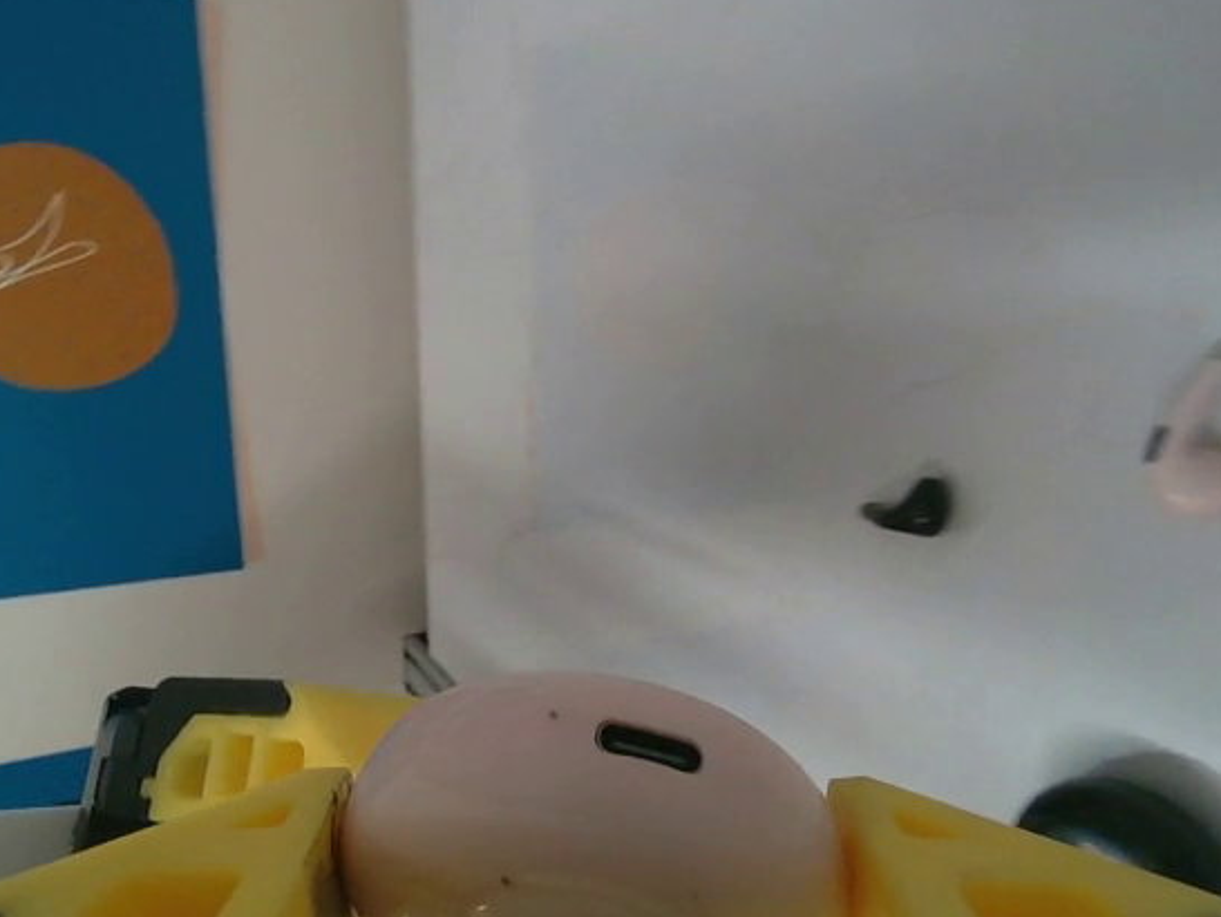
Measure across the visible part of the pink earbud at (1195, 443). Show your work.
True size ≈ 2.9 cm
Endpoints: (1193, 375), (1199, 514)
Apparent size = √((1199 − 1193)² + (514 − 375)²) = 139 px
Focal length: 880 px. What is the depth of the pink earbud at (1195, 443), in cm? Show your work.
Depth = focal length × true size / apparent size = 880 × 2.9 / 139 = 18.4 cm
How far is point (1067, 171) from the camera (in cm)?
20.0
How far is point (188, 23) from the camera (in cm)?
60.2
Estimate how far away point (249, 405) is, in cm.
66.4
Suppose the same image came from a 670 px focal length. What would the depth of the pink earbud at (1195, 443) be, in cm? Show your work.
Depth = focal length × true size / apparent size = 670 × 2.9 / 139 = 14.0 cm
